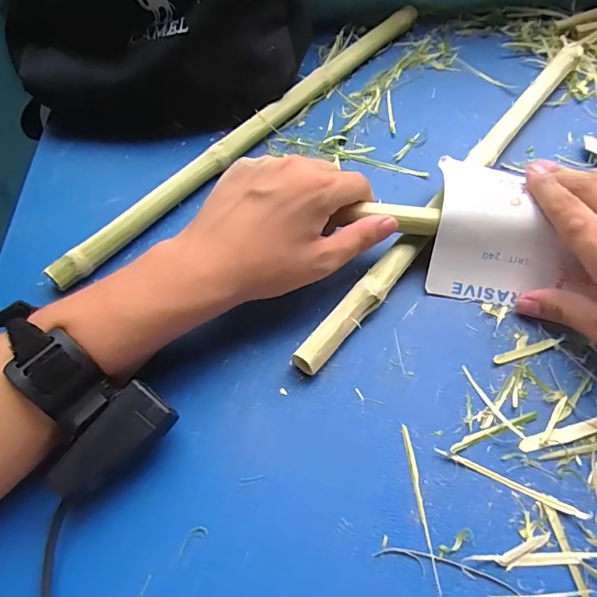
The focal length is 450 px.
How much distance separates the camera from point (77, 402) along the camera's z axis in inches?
10.10

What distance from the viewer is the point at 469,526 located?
0.818 ft

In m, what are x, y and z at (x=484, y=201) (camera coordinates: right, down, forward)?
(0.131, -0.068, 0.316)

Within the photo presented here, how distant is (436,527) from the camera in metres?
0.250

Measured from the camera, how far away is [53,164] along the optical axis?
1.404ft

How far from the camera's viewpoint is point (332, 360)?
30.6 centimetres

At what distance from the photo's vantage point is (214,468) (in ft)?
0.887

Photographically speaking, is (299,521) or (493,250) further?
(493,250)

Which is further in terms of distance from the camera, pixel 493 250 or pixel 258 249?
pixel 493 250

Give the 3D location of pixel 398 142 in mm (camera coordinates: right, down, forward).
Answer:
(93, -146, 419)

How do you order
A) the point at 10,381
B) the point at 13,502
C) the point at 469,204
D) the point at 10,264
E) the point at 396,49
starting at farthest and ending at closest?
the point at 396,49, the point at 10,264, the point at 469,204, the point at 13,502, the point at 10,381

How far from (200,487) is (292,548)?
0.207 ft

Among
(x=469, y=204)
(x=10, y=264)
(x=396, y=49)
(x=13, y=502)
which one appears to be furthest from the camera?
(x=396, y=49)

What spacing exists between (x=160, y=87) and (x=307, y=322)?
10.71 inches

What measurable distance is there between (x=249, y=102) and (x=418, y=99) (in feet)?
0.550

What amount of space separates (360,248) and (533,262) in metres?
0.124

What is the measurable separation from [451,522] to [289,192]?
0.706 ft

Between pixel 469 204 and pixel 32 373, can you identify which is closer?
pixel 32 373

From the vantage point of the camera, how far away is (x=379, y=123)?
1.418 ft

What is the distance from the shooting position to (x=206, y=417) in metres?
0.287

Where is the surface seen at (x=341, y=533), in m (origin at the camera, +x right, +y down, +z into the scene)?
(0.024, 0.132, 0.251)

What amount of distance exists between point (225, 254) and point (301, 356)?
8.1 cm

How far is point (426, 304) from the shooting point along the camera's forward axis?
0.326m
